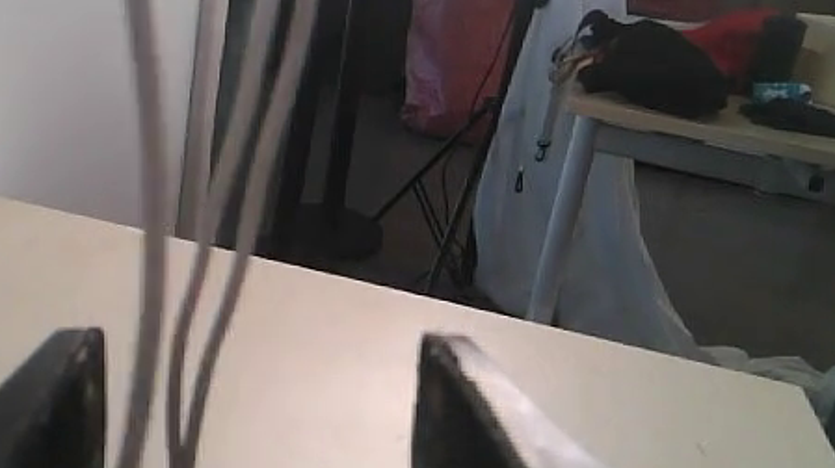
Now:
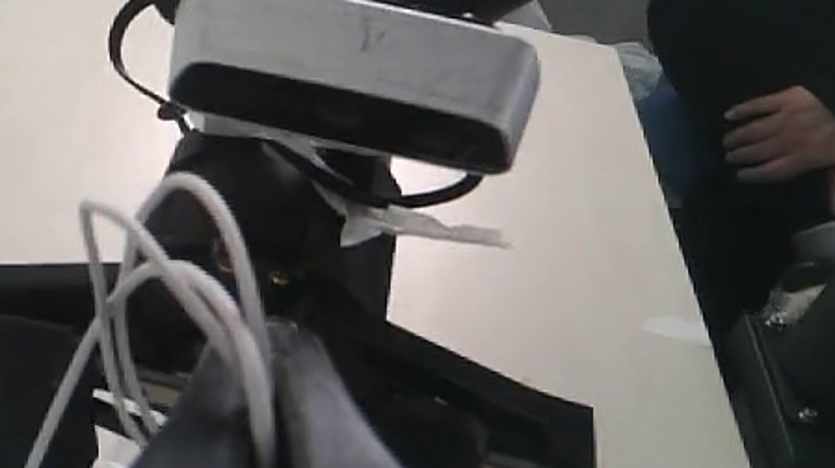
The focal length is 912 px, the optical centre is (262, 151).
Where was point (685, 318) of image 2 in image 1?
out of view
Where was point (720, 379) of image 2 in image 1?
out of view
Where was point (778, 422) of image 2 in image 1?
out of view
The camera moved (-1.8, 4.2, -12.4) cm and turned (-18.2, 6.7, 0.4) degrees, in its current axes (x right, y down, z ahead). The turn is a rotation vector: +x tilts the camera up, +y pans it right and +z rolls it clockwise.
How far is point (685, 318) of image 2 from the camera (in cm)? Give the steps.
Same point in image 1: out of view, so can't triangulate
Depth by eye ≈ 59.7 cm
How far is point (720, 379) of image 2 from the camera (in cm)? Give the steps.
Same point in image 1: out of view, so can't triangulate
Depth by eye ≈ 55.8 cm
